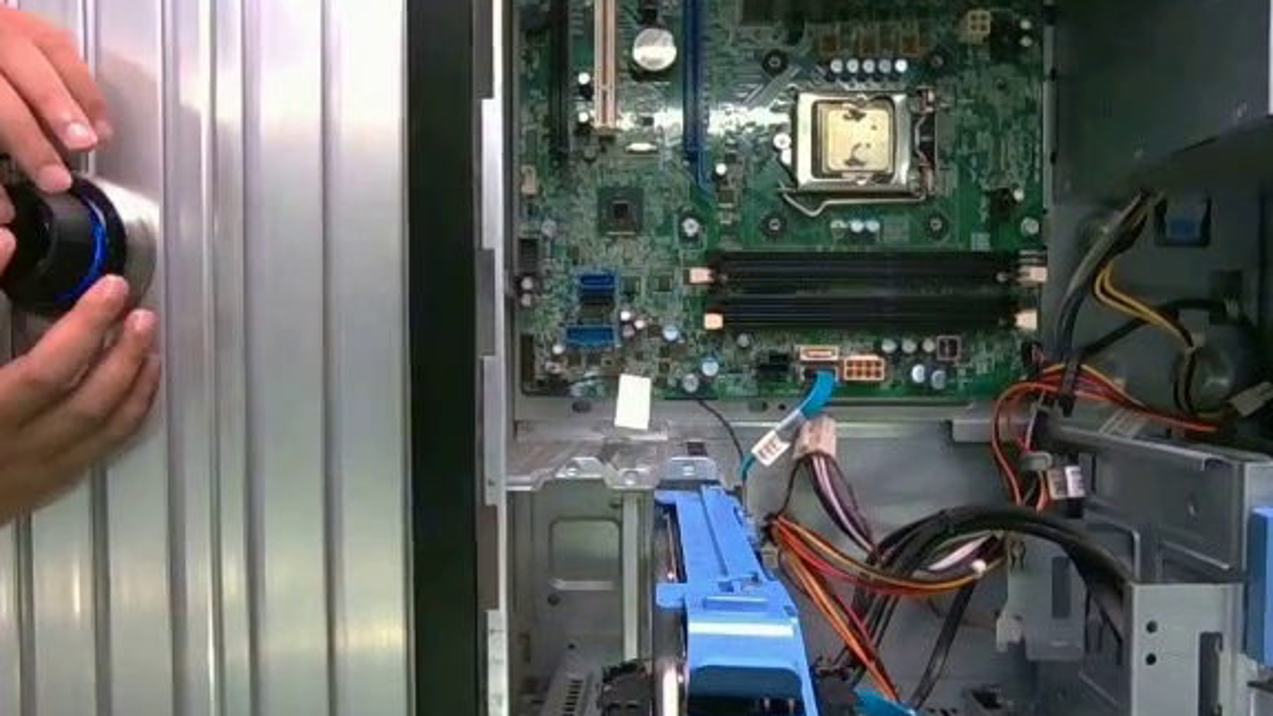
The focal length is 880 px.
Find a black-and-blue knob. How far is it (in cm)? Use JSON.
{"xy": [58, 244], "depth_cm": 38.5}
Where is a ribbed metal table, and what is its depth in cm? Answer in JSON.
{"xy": [257, 387], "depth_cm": 43.4}
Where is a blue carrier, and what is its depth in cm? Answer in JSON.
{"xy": [732, 686], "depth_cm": 13.0}
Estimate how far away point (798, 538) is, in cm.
37.6
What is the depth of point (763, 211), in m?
0.408
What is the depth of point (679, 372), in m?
0.411
